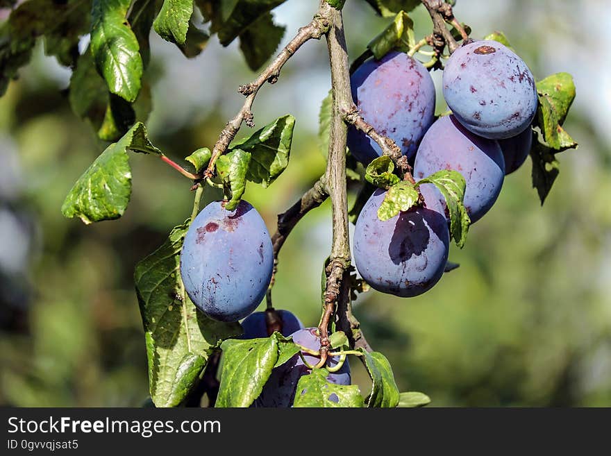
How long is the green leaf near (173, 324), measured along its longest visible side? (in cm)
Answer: roughly 6.6 cm
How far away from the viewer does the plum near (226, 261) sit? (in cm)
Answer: roughly 41.2 cm
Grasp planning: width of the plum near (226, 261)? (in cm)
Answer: roughly 3.3 cm
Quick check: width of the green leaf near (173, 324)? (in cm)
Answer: roughly 3.5 cm
